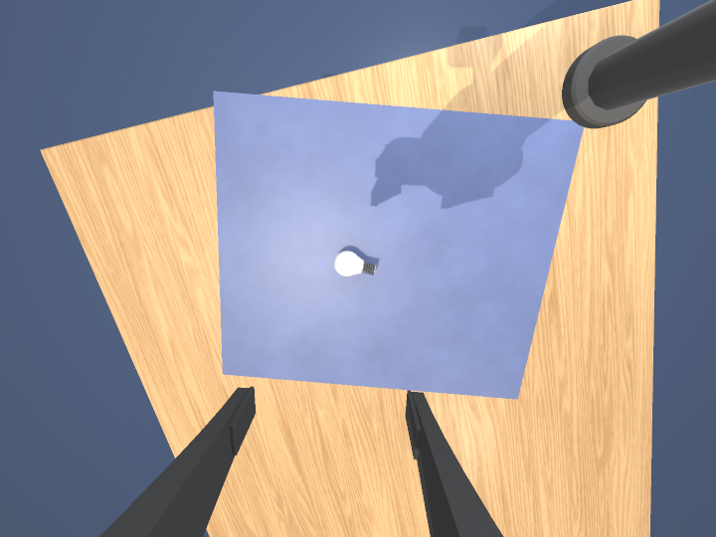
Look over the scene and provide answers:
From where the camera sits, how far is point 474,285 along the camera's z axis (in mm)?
429

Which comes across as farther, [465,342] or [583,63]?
[465,342]

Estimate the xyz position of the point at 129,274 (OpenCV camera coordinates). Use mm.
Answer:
(-317, 9, 437)

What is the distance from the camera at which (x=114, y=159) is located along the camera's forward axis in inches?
15.69

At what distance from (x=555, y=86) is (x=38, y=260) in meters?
1.518

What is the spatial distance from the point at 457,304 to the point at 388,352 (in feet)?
0.395

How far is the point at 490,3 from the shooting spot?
2.830 feet

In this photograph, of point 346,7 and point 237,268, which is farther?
point 346,7

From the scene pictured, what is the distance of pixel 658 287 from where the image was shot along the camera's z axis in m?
1.053

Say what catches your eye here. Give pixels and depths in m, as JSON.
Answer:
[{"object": "bulb", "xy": [352, 265], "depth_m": 0.393}]

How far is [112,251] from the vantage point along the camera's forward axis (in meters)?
0.429

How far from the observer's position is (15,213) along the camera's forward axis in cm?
104.1

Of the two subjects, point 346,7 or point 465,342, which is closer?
point 465,342

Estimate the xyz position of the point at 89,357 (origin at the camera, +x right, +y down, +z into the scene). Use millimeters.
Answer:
(-1002, 331, 1172)

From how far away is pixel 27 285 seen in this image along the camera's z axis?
43.51 inches

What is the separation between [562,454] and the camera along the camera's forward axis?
495 mm

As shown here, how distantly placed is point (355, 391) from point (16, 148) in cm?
131.3

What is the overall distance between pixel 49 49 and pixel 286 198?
3.616 ft
